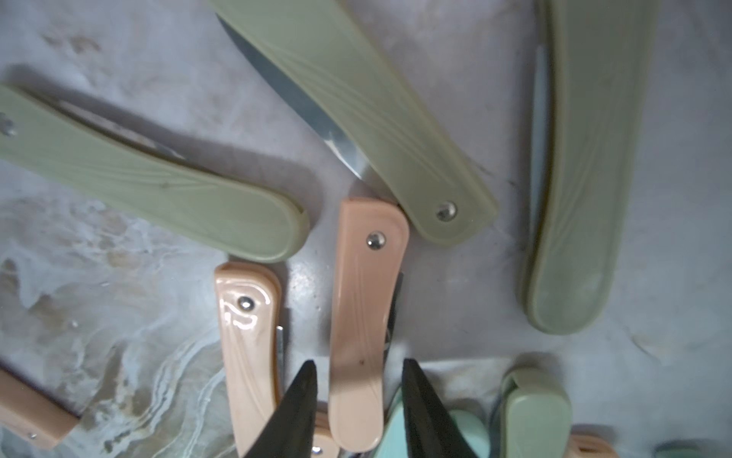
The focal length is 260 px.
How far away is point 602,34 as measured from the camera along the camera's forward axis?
57 millimetres

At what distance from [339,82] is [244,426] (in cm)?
12.5

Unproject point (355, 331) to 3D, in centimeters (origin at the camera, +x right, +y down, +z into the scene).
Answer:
(-0.2, 3.3, 8.9)

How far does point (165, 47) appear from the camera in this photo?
0.072 metres

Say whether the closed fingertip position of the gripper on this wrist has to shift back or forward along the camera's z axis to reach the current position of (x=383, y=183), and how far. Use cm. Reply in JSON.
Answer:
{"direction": "back", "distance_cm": 1.9}

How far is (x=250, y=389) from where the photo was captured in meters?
0.100

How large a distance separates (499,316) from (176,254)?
119mm

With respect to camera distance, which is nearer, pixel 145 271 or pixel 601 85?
pixel 601 85

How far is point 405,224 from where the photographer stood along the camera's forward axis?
7.6cm

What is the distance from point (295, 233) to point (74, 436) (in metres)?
0.172

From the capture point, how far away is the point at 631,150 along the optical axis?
0.208 ft

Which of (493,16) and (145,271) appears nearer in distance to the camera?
(493,16)

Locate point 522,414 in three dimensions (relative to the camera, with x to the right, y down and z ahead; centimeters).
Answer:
(6.1, 6.5, 9.6)

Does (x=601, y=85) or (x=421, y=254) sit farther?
(x=421, y=254)

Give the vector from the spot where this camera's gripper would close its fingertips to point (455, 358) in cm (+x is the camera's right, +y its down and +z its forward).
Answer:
(3.7, -0.3, 0.5)

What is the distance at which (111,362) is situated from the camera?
0.114m

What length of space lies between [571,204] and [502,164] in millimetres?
20

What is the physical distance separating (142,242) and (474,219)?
0.113 metres

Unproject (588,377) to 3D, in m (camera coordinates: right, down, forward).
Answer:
(0.087, 0.053, 0.098)

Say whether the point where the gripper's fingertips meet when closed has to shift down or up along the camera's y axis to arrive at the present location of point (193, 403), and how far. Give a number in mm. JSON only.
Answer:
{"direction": "down", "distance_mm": 25}

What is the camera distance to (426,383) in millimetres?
82

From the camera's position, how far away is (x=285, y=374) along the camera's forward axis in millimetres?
110

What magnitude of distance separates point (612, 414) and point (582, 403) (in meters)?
0.013

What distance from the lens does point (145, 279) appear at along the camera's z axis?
9.8cm

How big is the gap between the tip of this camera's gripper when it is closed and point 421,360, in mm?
25
